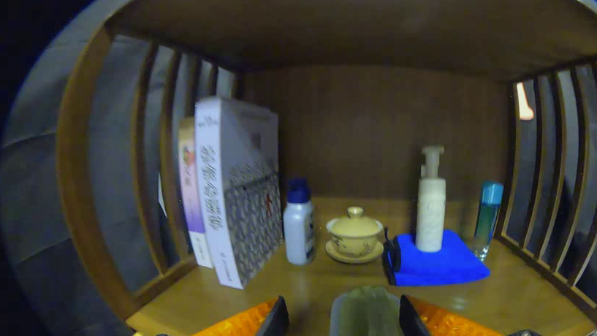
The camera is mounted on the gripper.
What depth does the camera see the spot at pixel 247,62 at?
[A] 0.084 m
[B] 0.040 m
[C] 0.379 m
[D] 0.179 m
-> [C]
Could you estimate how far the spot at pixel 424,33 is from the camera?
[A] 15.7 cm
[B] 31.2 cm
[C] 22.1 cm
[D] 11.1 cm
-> [C]
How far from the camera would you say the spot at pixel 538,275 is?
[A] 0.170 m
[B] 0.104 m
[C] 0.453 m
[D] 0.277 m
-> [A]
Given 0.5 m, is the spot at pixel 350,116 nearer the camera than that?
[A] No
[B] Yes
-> [B]
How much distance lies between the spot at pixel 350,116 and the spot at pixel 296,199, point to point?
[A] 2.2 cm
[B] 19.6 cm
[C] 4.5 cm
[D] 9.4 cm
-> [B]
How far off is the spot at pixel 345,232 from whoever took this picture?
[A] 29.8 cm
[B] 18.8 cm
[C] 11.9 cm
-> [A]
